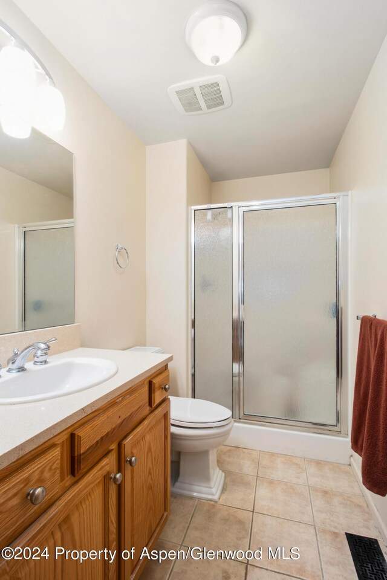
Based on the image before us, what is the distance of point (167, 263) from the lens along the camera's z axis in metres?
2.27

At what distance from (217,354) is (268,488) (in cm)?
93

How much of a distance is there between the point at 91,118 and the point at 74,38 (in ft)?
1.19

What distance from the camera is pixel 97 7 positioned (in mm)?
1194

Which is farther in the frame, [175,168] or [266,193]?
[266,193]

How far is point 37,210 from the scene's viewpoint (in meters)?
1.29

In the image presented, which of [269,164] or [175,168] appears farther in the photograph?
[269,164]

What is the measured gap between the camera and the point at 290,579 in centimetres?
112

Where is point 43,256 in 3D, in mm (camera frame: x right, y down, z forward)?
(-714, -160, 1317)

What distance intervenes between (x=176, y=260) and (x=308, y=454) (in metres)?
1.75

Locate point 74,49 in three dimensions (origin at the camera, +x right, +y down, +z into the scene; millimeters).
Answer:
(-602, -1218, 1399)

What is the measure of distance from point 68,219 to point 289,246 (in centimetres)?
153

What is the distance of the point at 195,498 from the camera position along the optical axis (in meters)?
1.58

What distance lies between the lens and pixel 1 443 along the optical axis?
0.54 meters

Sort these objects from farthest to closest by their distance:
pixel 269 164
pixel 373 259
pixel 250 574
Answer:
pixel 269 164 → pixel 373 259 → pixel 250 574

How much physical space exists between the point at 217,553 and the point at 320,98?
254cm

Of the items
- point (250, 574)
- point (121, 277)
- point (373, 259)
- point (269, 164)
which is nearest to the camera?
point (250, 574)

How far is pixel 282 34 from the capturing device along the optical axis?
4.31 feet

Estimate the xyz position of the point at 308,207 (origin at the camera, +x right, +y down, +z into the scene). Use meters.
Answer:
(0.86, -0.62, 2.06)

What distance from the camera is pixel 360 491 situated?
1.63m

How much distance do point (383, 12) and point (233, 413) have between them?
2.45 metres

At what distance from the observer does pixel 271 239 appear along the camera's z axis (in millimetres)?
2141

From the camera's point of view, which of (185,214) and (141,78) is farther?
(185,214)
